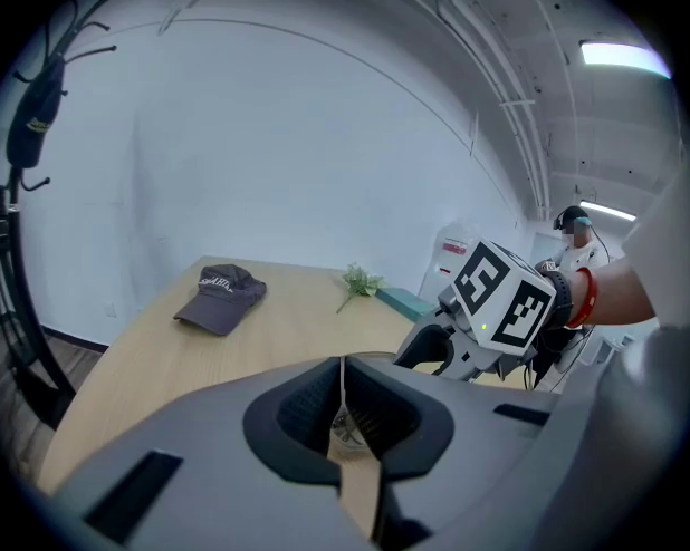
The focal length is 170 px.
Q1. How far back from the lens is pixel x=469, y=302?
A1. Around 13.3 centimeters.

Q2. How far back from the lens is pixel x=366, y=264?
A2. Around 124.6 centimeters.

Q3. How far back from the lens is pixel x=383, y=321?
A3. Around 54.7 centimeters.

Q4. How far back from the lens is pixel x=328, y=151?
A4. Around 86.6 centimeters.

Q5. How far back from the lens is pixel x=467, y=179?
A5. Around 154.2 centimeters.

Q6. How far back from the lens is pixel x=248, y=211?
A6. Around 78.6 centimeters.

